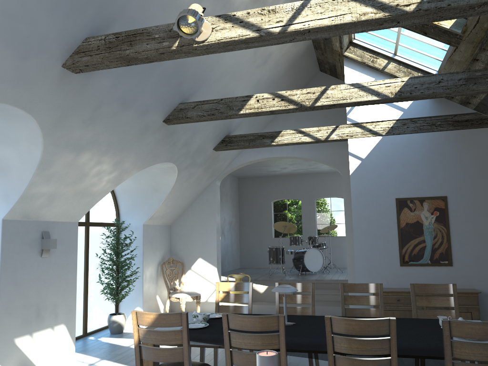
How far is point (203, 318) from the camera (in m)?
4.049
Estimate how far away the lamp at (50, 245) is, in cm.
537.1
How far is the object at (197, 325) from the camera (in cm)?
389.5
